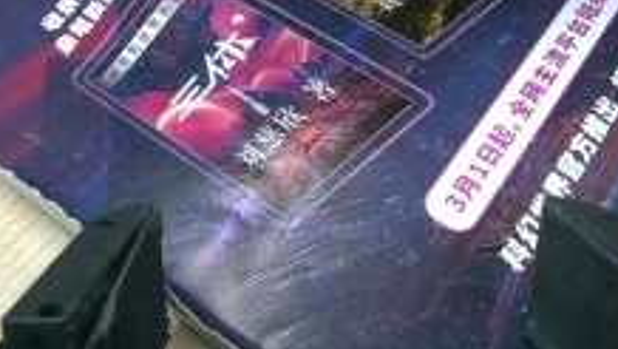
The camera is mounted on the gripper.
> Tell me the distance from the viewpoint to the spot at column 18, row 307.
about 63 millimetres
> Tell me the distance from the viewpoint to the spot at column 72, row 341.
about 61 millimetres
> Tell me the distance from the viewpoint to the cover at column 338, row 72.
about 130 millimetres
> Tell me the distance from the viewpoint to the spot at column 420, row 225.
about 114 millimetres
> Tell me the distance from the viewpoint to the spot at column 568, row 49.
about 133 millimetres
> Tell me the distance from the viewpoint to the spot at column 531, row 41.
about 135 millimetres
